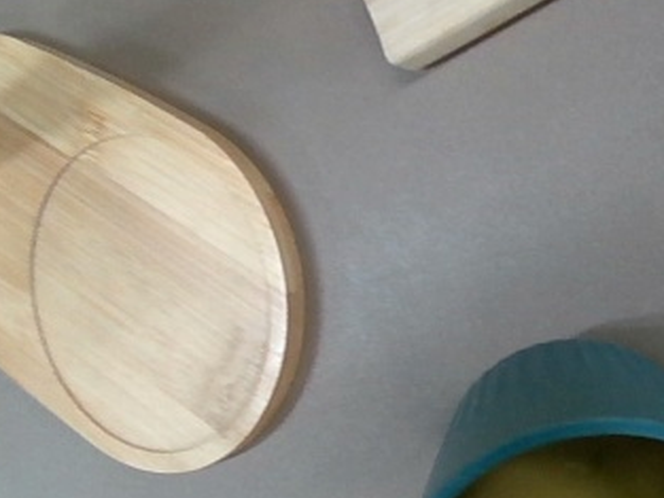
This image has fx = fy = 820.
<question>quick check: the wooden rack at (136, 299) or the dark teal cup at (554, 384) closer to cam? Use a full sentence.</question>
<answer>In the comparison between the wooden rack at (136, 299) and the dark teal cup at (554, 384), the closer to the camera is the dark teal cup.</answer>
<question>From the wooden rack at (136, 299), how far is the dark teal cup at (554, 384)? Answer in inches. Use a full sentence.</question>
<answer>The distance from the wooden rack at (136, 299) to the dark teal cup at (554, 384) is 7.1 inches.</answer>
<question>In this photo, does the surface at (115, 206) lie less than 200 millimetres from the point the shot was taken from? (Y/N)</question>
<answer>N</answer>
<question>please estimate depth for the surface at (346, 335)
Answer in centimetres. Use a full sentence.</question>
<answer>The surface at (346, 335) has a depth from the camera of 27.8 centimetres.</answer>
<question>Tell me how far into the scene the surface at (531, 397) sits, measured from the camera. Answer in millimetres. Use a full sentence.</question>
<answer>Seen from the camera, the surface at (531, 397) lies at a depth of 165 millimetres.</answer>
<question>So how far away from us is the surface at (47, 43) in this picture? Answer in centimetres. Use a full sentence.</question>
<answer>The surface at (47, 43) sits 34.4 centimetres from the camera.</answer>
